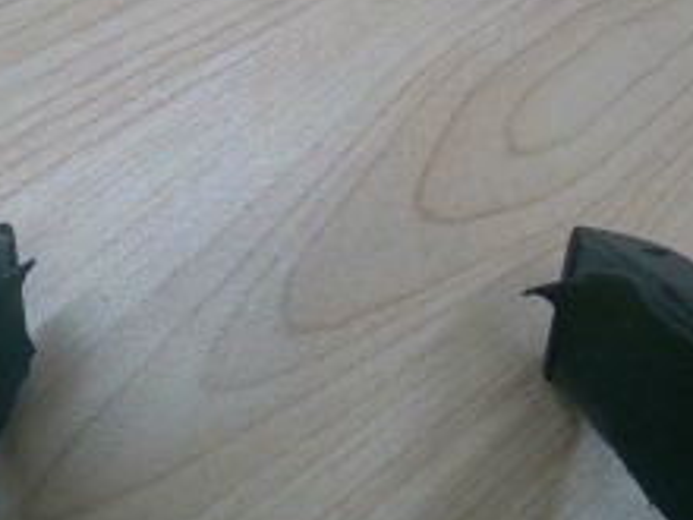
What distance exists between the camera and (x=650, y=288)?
0.079 meters

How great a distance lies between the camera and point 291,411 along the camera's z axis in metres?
0.100

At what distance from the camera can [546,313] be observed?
0.114 metres

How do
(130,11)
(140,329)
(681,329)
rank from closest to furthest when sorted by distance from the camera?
(681,329)
(140,329)
(130,11)

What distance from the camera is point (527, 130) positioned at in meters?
0.129

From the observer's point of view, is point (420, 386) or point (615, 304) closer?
point (615, 304)

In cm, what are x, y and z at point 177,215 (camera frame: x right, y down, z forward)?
(-2.8, -0.7, 11.1)

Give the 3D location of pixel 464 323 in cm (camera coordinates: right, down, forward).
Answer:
(1.8, 1.0, 11.1)

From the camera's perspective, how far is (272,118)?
12.2 centimetres

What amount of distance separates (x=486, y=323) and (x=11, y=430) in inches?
2.91

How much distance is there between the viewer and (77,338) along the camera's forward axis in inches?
3.92

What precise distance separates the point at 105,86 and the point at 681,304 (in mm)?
96

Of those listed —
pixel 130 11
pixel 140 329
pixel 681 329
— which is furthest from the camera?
pixel 130 11

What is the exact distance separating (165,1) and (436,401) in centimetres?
9.0

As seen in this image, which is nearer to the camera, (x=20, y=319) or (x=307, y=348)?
(x=20, y=319)

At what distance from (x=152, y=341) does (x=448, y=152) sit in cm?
6.1

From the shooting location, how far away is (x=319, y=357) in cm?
10.4

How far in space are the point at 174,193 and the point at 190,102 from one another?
0.019 meters

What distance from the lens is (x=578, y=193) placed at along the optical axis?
0.125m

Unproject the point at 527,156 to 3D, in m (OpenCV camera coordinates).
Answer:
(0.031, -0.018, 0.127)

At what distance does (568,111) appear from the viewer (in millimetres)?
132

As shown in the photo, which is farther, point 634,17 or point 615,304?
point 634,17

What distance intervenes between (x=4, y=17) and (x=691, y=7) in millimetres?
135
